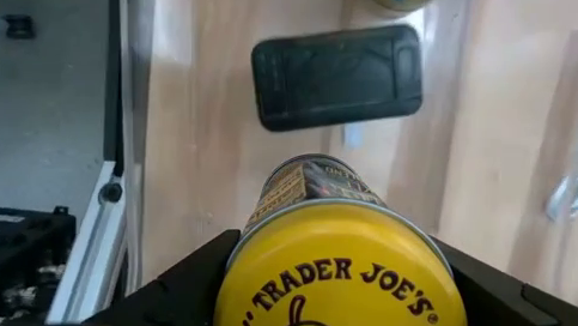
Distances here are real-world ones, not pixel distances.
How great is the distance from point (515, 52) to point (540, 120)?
0.044 metres

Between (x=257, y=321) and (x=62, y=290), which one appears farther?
(x=62, y=290)

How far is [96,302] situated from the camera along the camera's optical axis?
17.6 centimetres

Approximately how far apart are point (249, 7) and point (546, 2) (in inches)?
6.50

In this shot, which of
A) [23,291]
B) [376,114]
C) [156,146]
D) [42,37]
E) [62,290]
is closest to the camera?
[376,114]

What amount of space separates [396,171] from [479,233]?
0.227ft

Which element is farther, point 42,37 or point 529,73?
point 42,37

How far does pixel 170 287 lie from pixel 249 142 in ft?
0.507

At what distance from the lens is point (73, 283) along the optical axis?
0.583ft

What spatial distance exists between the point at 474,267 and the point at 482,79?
17.7cm

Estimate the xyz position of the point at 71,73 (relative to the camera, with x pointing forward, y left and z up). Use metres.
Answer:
(1.013, 0.561, 0.229)

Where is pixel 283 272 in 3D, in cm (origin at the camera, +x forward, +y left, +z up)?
(6.7, 0.1, -1.9)

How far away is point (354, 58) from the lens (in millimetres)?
131

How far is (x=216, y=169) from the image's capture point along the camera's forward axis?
0.222m

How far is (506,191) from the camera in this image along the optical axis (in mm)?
238

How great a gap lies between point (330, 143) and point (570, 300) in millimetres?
200

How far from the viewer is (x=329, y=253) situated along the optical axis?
0.216ft

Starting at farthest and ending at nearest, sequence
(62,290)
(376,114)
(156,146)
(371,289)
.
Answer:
1. (156,146)
2. (62,290)
3. (376,114)
4. (371,289)

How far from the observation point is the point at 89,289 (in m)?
0.178

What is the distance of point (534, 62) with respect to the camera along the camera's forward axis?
0.738ft

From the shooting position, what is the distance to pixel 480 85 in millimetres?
225

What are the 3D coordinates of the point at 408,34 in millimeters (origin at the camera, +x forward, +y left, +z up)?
(134, -41, 44)

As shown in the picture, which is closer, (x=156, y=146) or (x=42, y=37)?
(x=156, y=146)
